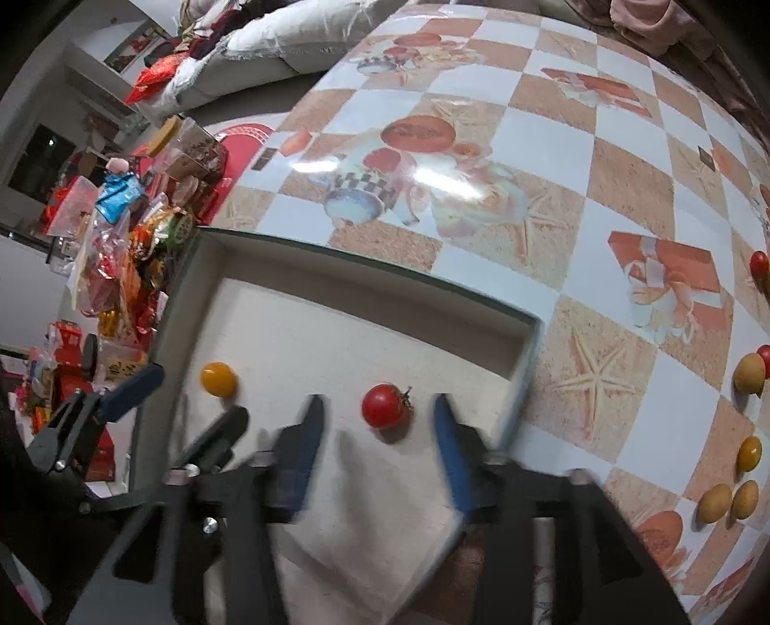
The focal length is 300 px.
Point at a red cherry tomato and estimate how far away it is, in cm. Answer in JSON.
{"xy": [383, 406], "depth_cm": 12.1}
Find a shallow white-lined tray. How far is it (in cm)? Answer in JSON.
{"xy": [303, 319], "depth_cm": 16.2}
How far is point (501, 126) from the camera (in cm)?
15.0
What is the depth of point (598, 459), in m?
0.102
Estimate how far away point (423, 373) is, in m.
0.137
